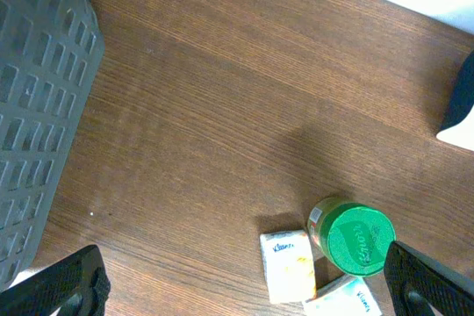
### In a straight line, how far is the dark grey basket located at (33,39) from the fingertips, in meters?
About 0.239 m from the dark grey basket located at (33,39).

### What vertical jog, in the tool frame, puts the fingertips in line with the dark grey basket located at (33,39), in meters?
In the gripper's frame, the vertical correction needed to align with the dark grey basket located at (33,39) is 0.059 m up.

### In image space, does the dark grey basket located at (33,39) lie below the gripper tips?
No.

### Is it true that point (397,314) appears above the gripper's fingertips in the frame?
No.

